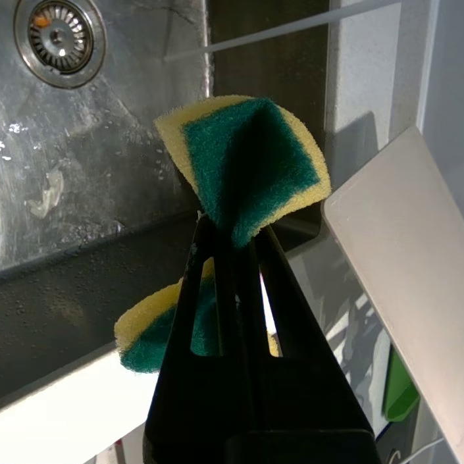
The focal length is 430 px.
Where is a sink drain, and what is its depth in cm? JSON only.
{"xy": [60, 37], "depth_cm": 50.9}
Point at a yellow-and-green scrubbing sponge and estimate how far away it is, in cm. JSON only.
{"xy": [245, 152], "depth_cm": 12.0}
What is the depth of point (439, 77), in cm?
61.8
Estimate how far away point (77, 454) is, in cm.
38.3
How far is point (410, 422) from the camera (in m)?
1.135
